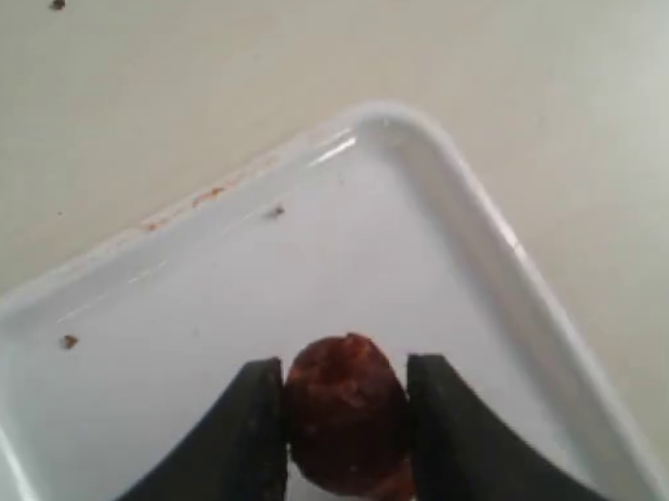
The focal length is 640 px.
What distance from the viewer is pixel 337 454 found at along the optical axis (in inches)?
4.31

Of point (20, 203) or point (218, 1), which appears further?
point (218, 1)

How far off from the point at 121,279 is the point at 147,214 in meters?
0.026

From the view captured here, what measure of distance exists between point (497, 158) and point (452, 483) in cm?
19.7

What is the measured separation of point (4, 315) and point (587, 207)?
0.221 meters

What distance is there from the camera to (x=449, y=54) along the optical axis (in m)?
0.269

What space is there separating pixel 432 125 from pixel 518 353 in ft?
0.306

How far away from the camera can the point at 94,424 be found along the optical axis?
0.697 feet

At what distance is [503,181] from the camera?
0.260m

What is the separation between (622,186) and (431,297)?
0.322ft

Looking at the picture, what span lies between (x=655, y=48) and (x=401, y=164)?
134 mm

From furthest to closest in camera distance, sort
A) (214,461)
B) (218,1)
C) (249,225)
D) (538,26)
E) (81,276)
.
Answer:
1. (538,26)
2. (218,1)
3. (249,225)
4. (81,276)
5. (214,461)

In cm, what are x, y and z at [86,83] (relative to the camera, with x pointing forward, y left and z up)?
(24.1, 9.3, 6.3)

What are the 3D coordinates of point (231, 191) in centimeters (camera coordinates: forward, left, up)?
(23.1, 3.7, 2.1)

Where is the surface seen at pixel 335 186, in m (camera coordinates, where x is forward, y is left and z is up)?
(0.246, 0.000, 0.025)

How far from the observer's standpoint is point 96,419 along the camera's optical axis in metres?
0.213

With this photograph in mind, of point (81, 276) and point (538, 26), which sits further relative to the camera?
point (538, 26)

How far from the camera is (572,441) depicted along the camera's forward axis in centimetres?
24.0

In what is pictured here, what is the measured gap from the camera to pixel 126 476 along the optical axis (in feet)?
0.691

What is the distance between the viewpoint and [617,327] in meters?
0.254

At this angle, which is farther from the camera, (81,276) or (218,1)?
(218,1)

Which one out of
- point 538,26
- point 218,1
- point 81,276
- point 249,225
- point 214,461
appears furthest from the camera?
point 538,26

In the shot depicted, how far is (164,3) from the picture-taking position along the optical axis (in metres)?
0.254
